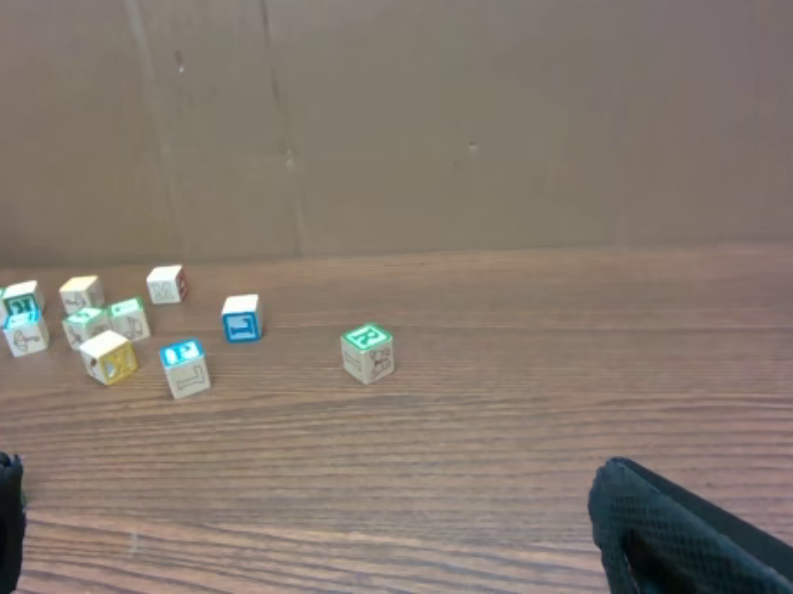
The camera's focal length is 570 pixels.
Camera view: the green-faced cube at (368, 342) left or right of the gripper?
Right!
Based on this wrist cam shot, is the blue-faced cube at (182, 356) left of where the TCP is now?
Yes
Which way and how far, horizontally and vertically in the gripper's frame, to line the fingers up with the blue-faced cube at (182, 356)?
Left: 0.11m, down: 0.16m.
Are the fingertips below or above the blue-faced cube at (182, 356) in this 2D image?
Below.
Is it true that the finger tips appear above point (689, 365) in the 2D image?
No.
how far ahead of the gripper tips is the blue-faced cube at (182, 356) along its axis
Approximately 0.30m.
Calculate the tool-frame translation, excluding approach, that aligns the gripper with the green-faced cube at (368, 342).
Right: 0.03m, down: 0.14m.
